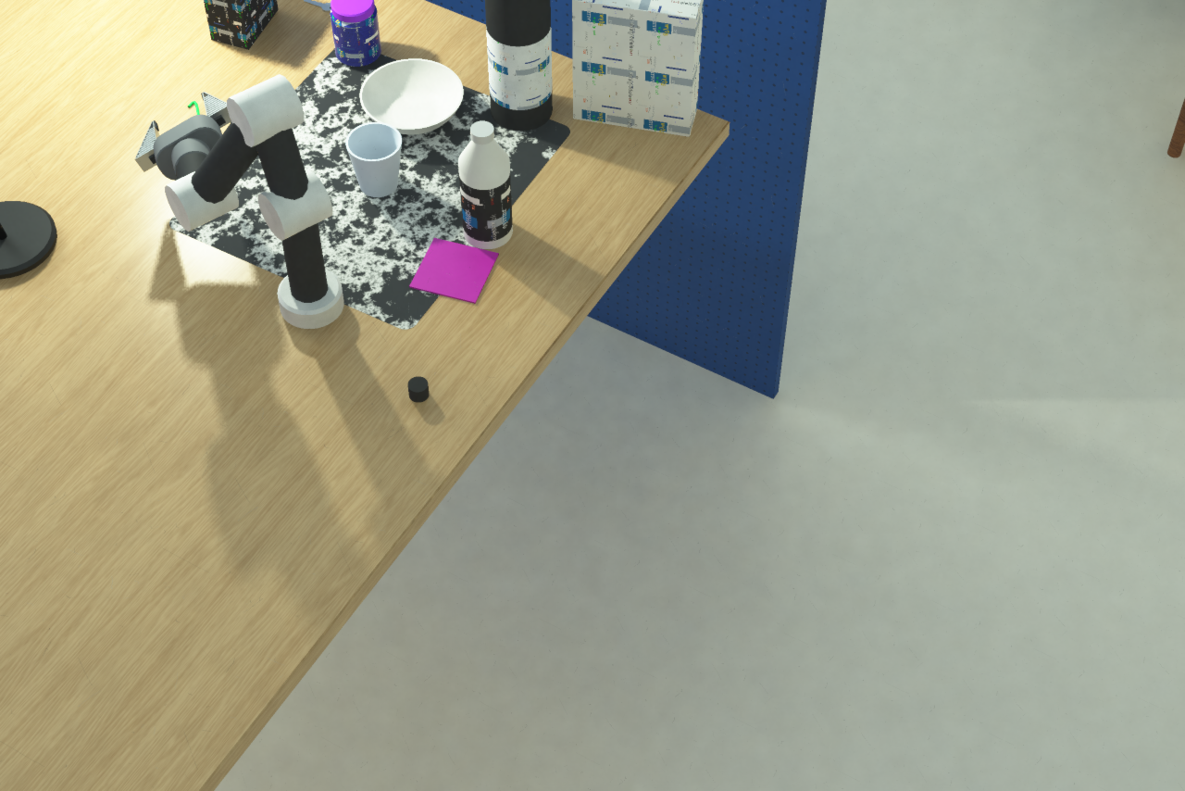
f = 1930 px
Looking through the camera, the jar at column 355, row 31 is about 273 cm away.
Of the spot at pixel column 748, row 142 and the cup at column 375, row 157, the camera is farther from the spot at pixel column 748, row 142.
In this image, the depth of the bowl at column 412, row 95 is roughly 275 cm.
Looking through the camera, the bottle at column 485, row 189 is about 248 cm away.
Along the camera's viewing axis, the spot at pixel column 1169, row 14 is 425 cm out.
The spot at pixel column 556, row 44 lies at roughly 321 cm from the camera.
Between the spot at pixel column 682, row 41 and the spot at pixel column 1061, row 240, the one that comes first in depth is the spot at pixel column 682, row 41.
